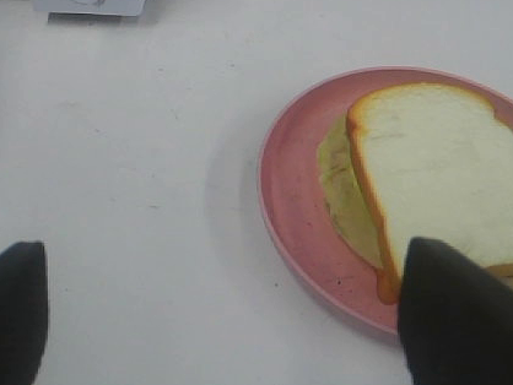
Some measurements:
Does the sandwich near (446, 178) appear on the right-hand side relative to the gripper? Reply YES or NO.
YES

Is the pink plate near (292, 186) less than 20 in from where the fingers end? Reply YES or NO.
YES

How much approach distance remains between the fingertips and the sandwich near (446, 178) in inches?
approx. 9.0 in

